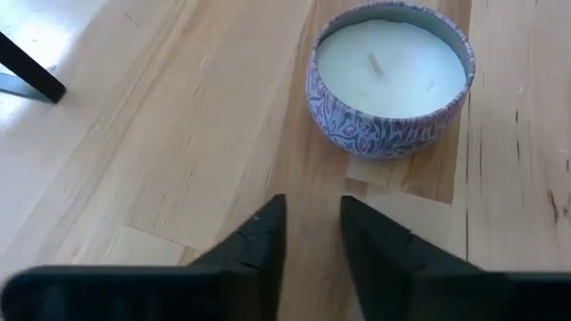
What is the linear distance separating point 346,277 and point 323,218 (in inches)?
0.96

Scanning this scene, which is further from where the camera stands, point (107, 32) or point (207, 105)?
point (107, 32)

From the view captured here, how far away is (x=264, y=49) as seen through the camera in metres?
0.162

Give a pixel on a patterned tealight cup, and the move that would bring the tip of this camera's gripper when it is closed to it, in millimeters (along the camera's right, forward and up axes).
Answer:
(391, 79), offset (32, 6, 53)

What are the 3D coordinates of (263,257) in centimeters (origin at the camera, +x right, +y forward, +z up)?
(-0.5, 6.3, -2.1)

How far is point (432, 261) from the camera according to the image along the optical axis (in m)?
0.061

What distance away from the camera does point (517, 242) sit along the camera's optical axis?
4.31 inches

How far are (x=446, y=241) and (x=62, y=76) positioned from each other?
21.5 centimetres

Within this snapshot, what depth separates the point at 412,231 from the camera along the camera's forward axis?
0.114m

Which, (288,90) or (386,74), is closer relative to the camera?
(386,74)

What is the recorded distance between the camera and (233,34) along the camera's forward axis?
169 millimetres

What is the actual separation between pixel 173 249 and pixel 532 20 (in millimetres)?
217

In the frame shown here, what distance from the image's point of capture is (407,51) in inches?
4.66

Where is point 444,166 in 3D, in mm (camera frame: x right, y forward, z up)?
(68, 125, -1)

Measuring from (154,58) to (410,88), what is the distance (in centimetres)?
13.9

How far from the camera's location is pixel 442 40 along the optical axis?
113 millimetres

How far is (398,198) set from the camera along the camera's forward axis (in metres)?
0.120

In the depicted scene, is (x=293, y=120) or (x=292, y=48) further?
(x=292, y=48)
